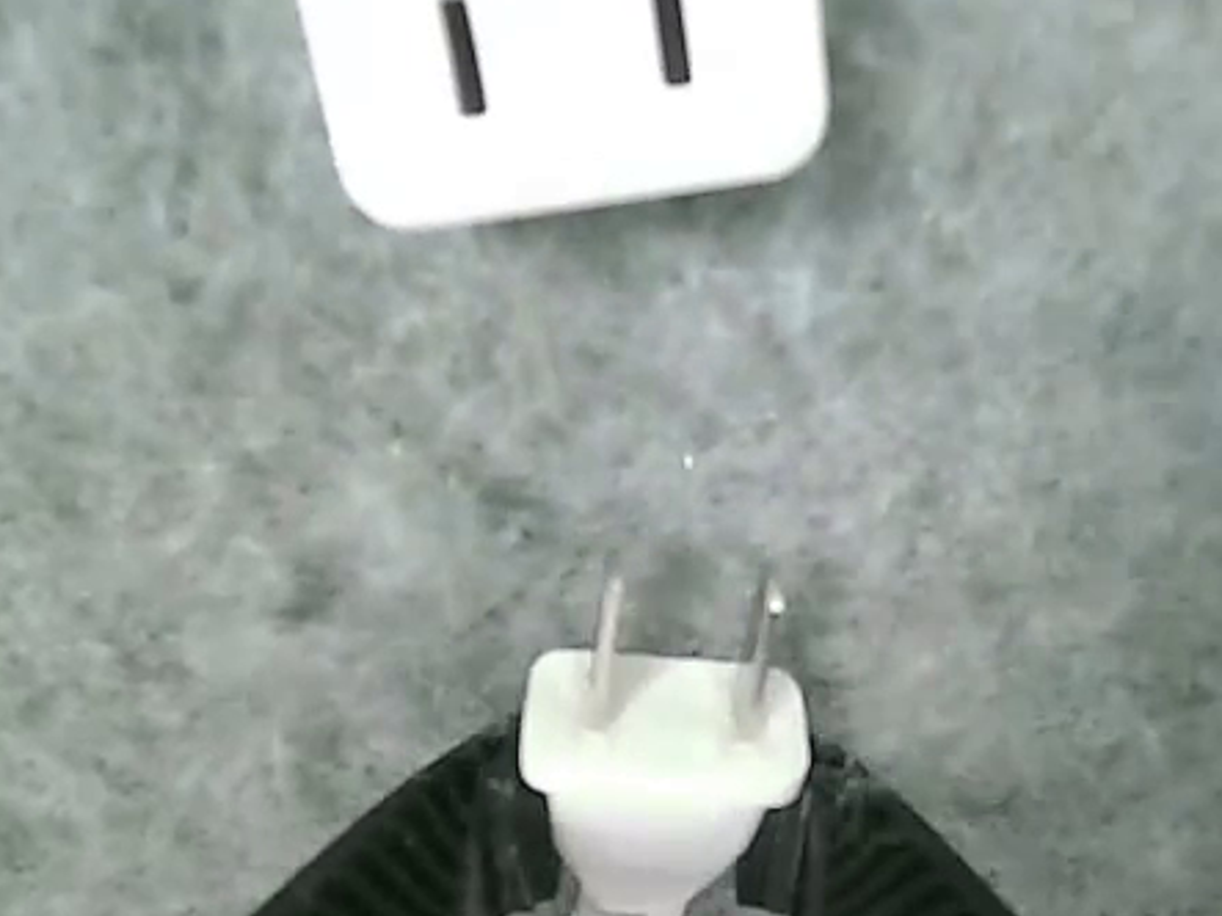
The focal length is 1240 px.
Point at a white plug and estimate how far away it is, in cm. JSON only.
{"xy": [657, 757], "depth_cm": 10.6}
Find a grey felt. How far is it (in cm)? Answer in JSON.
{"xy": [1129, 393], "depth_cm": 10.4}
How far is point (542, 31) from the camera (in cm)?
7.3
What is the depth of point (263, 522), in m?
0.109
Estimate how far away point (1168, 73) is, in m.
0.094
